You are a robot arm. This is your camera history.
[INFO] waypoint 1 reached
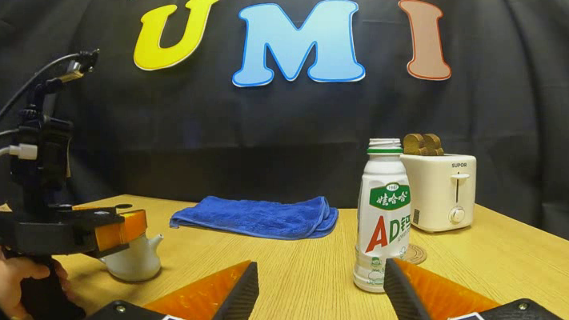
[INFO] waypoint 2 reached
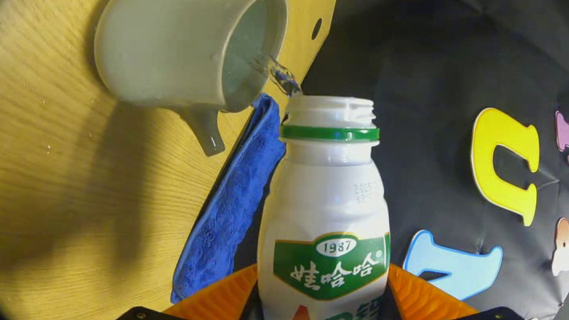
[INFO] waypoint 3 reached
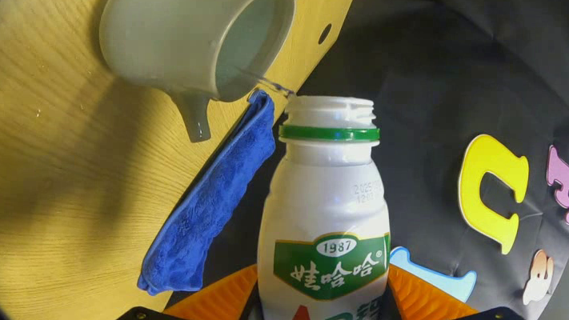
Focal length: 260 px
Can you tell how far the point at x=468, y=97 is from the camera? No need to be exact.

Around 54 cm.

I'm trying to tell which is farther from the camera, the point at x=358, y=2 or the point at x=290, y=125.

The point at x=358, y=2.

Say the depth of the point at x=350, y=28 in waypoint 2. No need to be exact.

Around 56 cm.

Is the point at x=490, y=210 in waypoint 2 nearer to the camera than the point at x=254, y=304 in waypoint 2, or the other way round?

The point at x=254, y=304 in waypoint 2.

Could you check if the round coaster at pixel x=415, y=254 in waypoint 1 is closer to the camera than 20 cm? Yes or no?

No.

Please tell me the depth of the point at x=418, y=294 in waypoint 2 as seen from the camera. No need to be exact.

Around 8 cm.

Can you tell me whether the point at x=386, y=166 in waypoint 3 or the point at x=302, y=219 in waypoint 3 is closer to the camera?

The point at x=302, y=219 in waypoint 3.

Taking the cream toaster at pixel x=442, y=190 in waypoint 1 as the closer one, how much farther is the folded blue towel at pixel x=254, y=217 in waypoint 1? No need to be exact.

Around 11 cm.

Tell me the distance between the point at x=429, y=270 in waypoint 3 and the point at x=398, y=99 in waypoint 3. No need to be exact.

Around 45 cm.

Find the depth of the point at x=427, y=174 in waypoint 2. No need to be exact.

Around 46 cm.

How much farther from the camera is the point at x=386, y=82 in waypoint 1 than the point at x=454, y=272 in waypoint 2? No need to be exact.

18 cm.

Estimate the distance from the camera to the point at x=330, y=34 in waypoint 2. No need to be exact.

Around 58 cm.

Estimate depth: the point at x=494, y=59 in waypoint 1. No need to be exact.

Around 51 cm.

